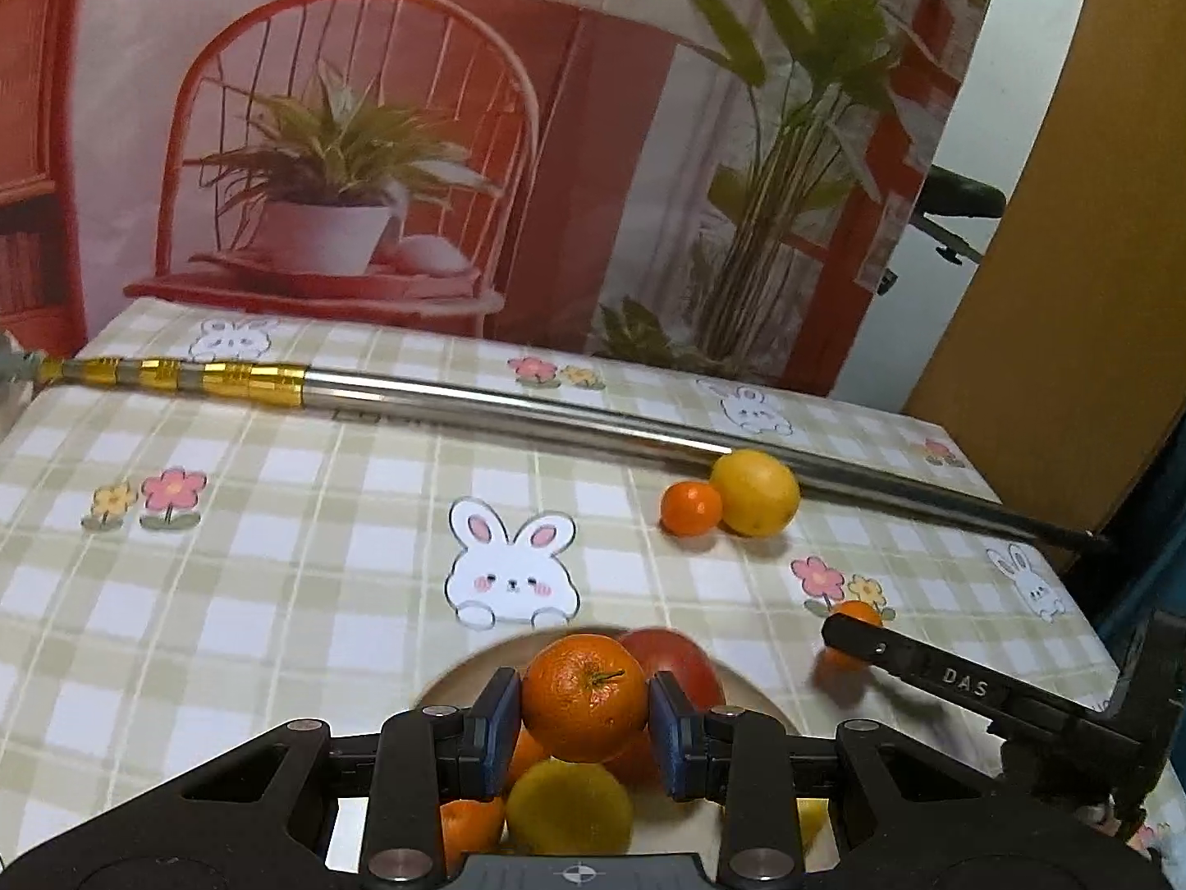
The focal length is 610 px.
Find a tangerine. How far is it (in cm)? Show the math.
Pixel: (583, 688)
Edge pixels: (584, 633), (584, 763)
Span in pixels = 763 − 633 = 130 px
Real span ≈ 3.3 cm
Distance = focal length × real span / span in pixels = 610 × 3.3 / 130 = 15.5 cm
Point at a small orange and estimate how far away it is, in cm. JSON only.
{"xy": [469, 824], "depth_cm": 20.3}
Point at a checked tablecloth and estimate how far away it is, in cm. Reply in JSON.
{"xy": [265, 573], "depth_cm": 30.5}
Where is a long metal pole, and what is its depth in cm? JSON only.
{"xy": [551, 414], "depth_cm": 44.0}
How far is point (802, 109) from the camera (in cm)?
59.9
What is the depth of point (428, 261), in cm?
68.8
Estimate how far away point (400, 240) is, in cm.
65.9
